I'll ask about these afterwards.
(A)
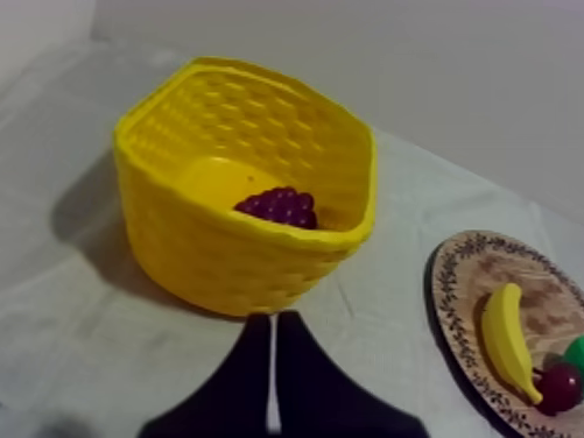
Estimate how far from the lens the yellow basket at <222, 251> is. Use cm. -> 28.0
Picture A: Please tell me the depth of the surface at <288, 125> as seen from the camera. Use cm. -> 46.4
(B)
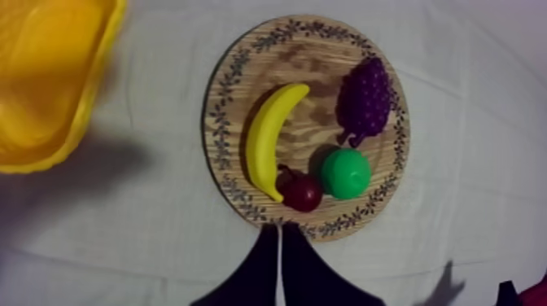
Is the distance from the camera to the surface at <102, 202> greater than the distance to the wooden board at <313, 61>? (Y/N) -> N
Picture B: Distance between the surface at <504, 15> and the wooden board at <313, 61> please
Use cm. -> 65.7
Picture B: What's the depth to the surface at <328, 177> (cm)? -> 41.6
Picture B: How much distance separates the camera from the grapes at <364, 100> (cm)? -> 42.7
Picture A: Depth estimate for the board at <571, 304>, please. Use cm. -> 50.5
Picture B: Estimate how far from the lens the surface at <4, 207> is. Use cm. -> 29.2
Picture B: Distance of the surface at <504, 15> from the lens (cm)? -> 63.0
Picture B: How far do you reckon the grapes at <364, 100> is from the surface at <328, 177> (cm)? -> 12.1
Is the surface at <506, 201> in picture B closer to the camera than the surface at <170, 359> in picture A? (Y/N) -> N
